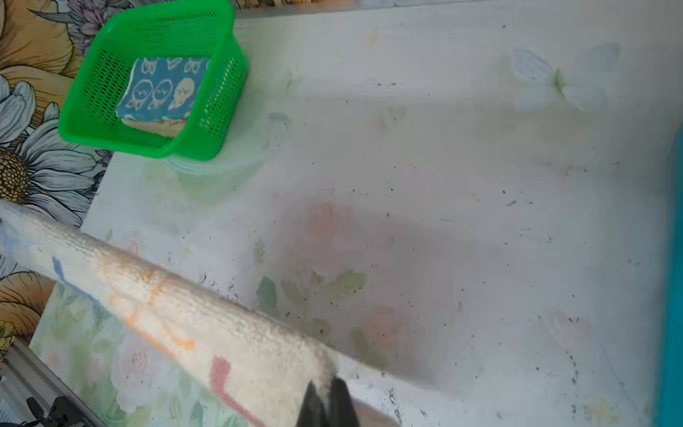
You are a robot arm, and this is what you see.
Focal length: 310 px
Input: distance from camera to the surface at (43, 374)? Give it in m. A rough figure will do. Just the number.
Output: 0.54
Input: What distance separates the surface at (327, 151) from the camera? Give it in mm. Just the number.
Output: 454
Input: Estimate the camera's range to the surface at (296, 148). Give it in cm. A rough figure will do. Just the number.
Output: 48
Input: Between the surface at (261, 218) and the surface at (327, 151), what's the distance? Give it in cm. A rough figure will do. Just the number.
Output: 13
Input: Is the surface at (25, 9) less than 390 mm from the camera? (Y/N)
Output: N.
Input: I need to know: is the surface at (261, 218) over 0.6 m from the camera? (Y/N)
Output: N.
